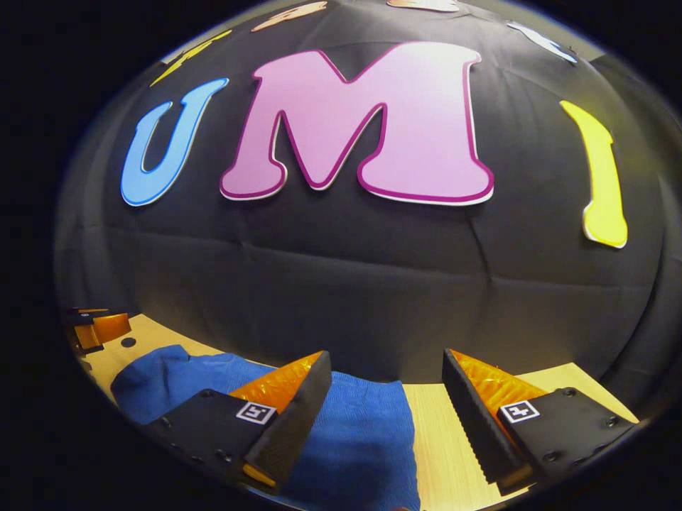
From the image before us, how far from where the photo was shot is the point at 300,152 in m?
0.252

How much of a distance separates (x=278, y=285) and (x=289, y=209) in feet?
0.374

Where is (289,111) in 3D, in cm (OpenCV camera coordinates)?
(-8.1, -21.6, 24.5)

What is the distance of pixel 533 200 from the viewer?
0.656ft

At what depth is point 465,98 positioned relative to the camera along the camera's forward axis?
18.8 centimetres

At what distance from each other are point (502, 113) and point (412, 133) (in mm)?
136

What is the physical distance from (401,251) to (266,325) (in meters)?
0.238

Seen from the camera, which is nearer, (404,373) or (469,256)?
(469,256)

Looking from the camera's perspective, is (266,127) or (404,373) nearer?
(266,127)

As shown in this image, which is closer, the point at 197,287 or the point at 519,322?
the point at 519,322

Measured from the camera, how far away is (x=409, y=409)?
26.3 cm

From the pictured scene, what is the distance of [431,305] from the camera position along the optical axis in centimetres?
26.3

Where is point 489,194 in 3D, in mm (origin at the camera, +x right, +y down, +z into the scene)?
(166, -82, 212)

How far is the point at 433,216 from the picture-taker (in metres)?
0.235

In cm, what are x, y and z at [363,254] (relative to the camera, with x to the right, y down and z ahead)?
(2.6, -0.1, 26.5)

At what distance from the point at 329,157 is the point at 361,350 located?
297 millimetres

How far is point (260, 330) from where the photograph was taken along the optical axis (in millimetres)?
333

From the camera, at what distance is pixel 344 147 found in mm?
239

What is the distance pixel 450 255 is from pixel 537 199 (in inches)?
5.85

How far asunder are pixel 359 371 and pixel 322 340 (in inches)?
3.53

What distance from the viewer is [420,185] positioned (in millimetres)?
229
